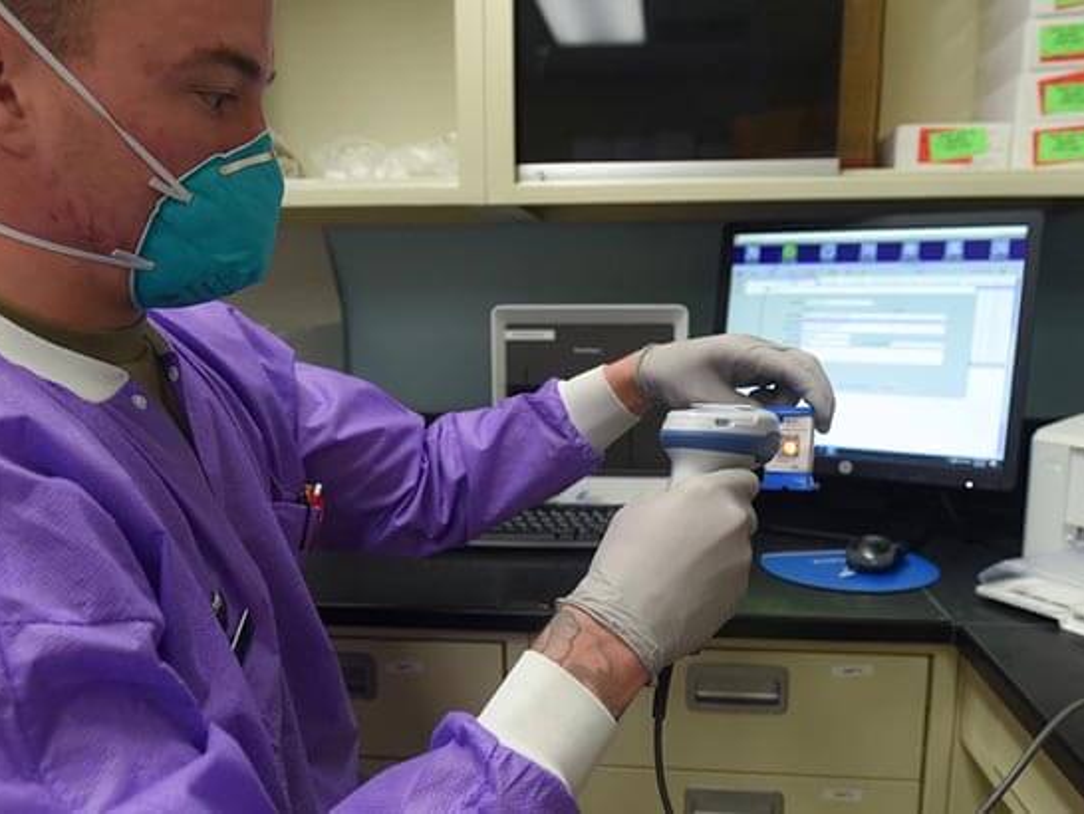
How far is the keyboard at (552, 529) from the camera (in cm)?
120.4
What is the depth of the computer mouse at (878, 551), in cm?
115.9
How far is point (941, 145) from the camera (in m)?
1.181
